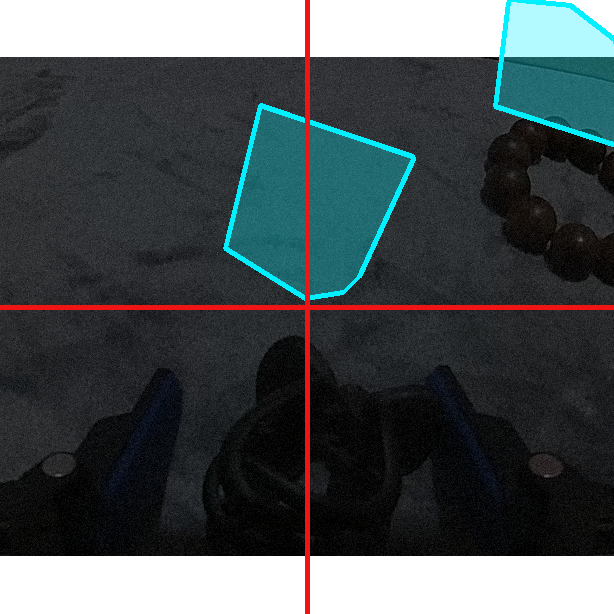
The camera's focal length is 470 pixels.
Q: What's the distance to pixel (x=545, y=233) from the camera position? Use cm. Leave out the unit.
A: 15.1
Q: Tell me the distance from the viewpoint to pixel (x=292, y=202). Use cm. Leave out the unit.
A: 16.7
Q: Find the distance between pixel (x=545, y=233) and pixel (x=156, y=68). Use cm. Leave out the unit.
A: 21.6
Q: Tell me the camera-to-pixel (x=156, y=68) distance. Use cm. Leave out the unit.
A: 22.8
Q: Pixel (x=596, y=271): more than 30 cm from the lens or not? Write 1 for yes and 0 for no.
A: 0
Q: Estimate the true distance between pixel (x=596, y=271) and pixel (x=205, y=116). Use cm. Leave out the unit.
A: 18.0
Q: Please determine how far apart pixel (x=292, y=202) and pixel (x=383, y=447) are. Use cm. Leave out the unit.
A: 10.9
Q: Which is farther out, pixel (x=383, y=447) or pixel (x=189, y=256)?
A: pixel (x=189, y=256)
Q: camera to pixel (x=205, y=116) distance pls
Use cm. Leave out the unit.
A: 19.8
